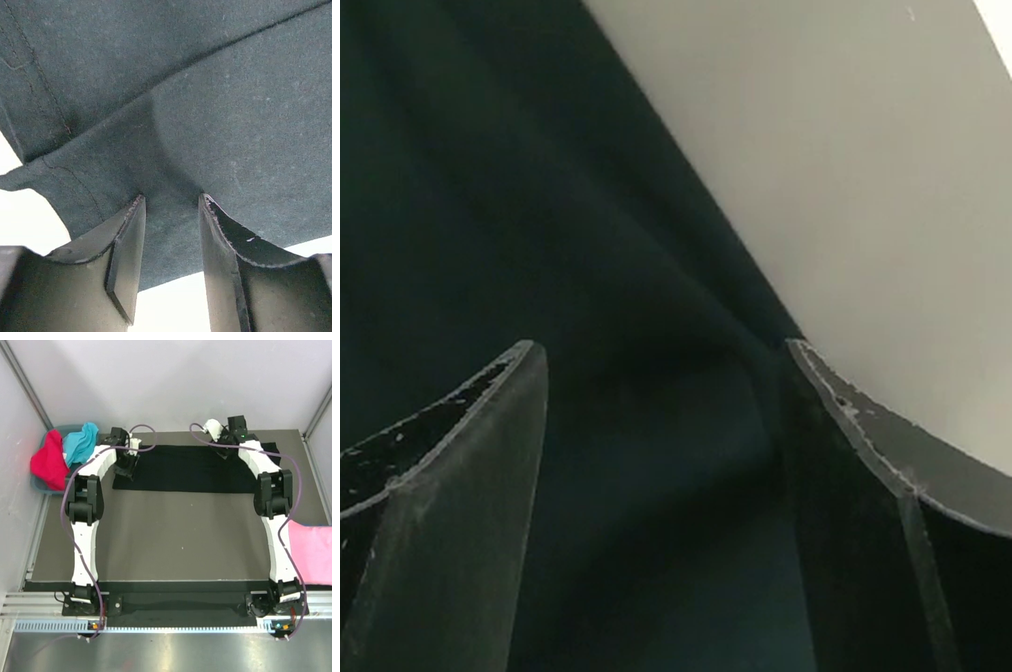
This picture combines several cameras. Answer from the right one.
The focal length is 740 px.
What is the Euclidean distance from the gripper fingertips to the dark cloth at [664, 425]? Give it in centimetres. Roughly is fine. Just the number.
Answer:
3
